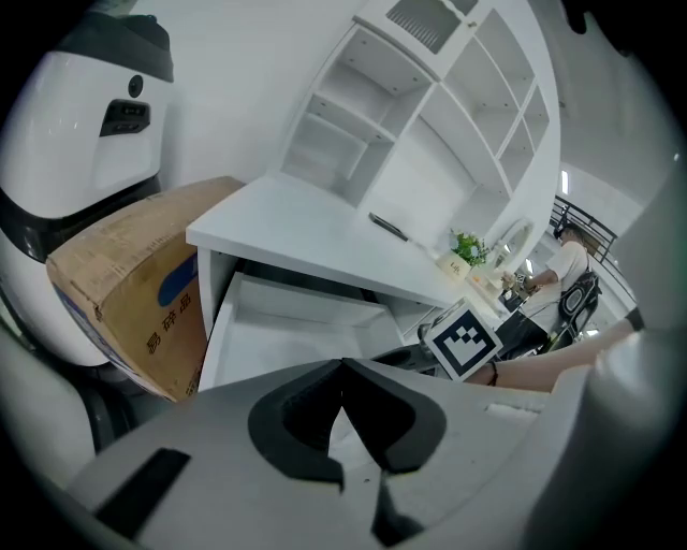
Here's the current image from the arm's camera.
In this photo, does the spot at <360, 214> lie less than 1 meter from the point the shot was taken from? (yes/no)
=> yes
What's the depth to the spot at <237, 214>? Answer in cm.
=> 16.0 centimeters
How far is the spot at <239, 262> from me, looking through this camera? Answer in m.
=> 0.336 meters
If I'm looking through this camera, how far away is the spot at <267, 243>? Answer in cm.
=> 14.7 centimeters
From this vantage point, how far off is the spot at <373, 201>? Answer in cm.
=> 71.8 centimeters
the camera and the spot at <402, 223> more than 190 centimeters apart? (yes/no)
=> no
